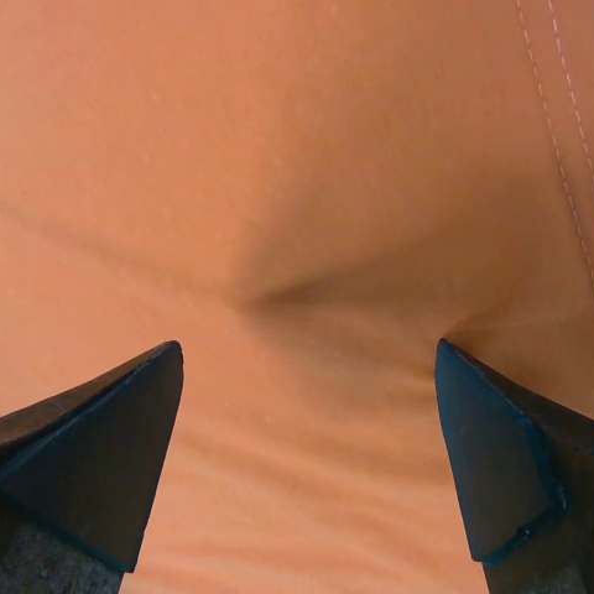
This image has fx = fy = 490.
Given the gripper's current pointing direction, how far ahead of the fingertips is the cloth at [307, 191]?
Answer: 3.4 cm.
